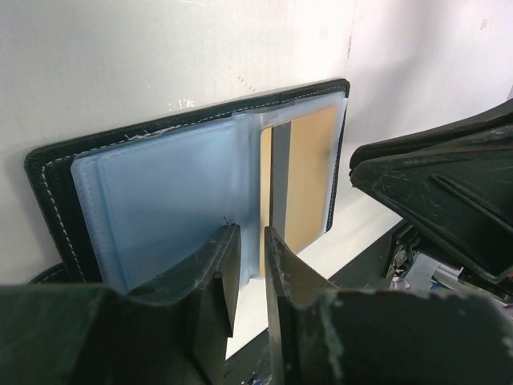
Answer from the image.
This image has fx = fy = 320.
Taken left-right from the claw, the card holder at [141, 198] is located 3.7 cm left.
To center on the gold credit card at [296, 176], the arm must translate right.
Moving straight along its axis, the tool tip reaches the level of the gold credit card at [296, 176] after 3.4 cm.
